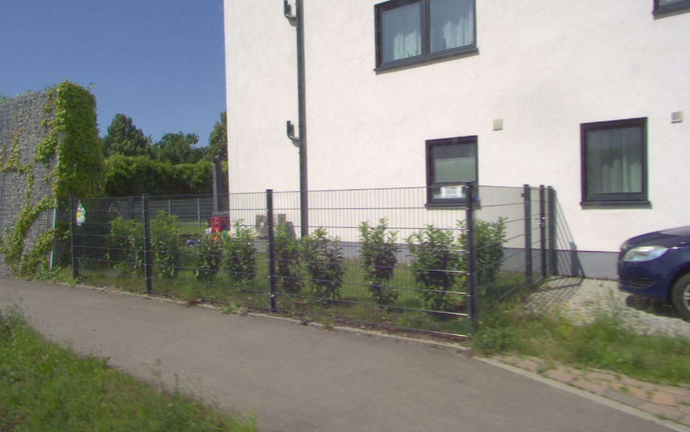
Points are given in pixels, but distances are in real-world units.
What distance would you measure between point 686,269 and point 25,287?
31.1 feet

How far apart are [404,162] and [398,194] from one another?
2.07ft

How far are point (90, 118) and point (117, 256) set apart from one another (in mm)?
2955

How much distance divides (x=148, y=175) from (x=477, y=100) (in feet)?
88.6

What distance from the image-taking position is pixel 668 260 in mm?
4972

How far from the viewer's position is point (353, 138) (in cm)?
1007

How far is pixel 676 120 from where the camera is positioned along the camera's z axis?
6.83 m

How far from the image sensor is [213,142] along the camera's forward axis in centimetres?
6381

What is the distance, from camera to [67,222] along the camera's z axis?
29.9 feet

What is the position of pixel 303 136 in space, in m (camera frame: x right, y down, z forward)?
(-0.98, -1.80, 10.71)

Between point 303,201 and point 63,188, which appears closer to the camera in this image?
point 63,188

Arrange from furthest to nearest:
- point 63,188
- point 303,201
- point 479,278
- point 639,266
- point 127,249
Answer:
point 303,201 > point 63,188 > point 127,249 > point 639,266 > point 479,278

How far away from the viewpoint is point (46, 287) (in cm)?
778

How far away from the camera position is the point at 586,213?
24.9ft

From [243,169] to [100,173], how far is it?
3.51m

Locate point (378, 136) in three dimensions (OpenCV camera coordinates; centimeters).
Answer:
(72, -162, 971)

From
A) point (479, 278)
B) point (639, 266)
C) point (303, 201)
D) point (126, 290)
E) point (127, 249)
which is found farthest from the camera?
point (303, 201)

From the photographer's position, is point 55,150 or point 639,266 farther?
point 55,150

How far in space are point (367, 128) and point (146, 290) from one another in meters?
5.36

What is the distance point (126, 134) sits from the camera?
185 feet

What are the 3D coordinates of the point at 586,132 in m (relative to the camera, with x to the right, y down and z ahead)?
(4.02, -1.33, 7.59)

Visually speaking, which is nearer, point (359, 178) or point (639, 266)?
point (639, 266)

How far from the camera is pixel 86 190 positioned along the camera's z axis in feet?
30.6
